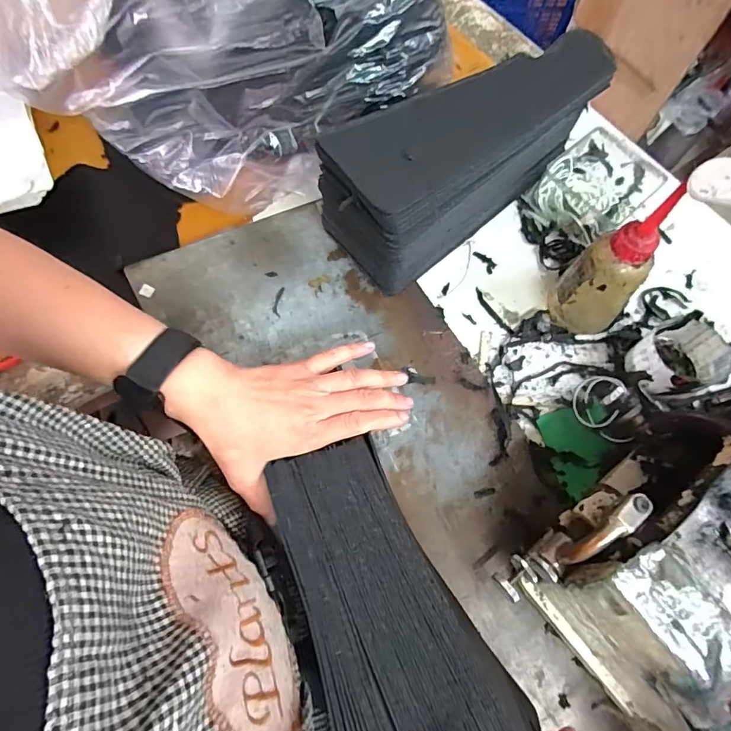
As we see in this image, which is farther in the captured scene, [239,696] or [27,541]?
[239,696]

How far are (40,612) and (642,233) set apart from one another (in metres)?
0.430

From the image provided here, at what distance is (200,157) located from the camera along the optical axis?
516mm

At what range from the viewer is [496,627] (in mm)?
370

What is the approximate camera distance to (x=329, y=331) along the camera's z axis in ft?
1.489

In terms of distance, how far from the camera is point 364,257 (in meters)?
0.429

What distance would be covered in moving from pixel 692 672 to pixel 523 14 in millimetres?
1909

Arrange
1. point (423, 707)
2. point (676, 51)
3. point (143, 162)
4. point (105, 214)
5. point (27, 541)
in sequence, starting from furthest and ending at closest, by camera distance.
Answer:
point (676, 51), point (105, 214), point (143, 162), point (423, 707), point (27, 541)

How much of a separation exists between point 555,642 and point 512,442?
6.38 inches

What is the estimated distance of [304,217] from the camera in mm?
496

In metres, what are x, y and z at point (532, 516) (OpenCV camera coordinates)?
(0.147, 0.133, 0.404)

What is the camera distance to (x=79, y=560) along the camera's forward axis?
0.535 ft

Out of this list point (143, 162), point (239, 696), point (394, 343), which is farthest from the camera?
point (143, 162)

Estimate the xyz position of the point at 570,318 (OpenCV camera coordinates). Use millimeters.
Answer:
(203, -46, 453)

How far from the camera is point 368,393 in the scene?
35.7 cm

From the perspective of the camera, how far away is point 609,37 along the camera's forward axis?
133.3cm

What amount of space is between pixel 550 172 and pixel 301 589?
46.8 centimetres

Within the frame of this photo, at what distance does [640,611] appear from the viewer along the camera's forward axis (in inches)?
10.76

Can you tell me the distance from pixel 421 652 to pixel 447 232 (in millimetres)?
347

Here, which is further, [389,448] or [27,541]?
[389,448]

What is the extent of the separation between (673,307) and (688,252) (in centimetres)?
7.6

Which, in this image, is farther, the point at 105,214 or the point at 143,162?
the point at 105,214

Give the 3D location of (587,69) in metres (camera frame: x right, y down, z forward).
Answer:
(0.207, -0.275, 0.427)
